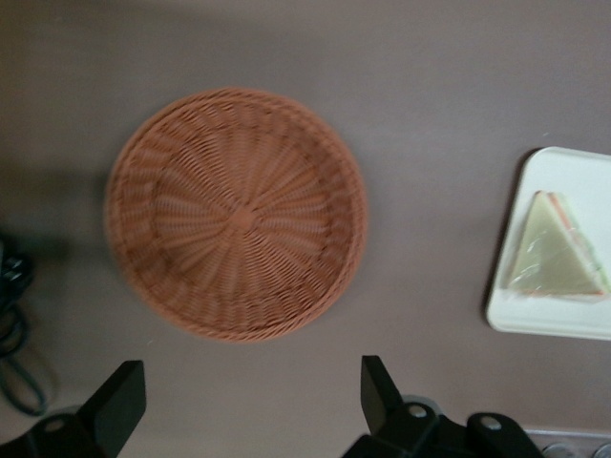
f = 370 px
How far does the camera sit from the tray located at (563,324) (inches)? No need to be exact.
22
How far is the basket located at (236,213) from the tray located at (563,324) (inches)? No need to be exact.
20
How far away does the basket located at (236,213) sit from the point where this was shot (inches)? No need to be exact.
18
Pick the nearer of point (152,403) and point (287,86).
point (287,86)
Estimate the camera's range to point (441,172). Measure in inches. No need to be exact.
19
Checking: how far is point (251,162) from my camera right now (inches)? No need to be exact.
18
